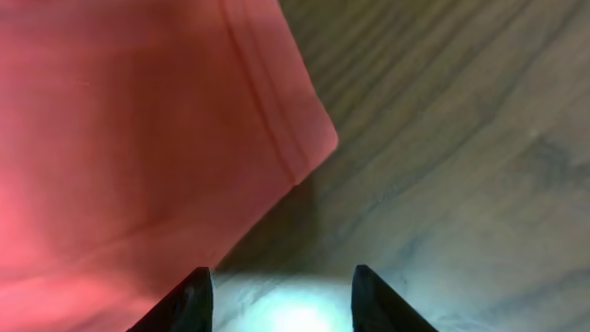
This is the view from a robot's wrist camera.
depth of the spot at pixel x=243, y=175
[inches] A rough figure will do. Return JSON.
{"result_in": 5}
Please tell me the depth of the spot at pixel x=48, y=89 as seen from the camera. [inches] A rough figure will do. Return JSON.
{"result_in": 5}
Distance of the spot at pixel x=494, y=132 from the lens? [inches] A rough figure will do. Return JSON.
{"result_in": 5}
I'm wondering how far the spot at pixel x=494, y=132 is from the spot at pixel x=112, y=252. [inches] A rough figure will do. Return JSON.
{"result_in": 5}
I'd like the distance from the camera to the spot at pixel x=282, y=172. [inches] A rough figure will do. Return JSON.
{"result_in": 5}
Tell me how far into the scene the spot at pixel x=178, y=146 sits, measured from the camera. [inches] A rough figure will do. Return JSON.
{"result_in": 5}
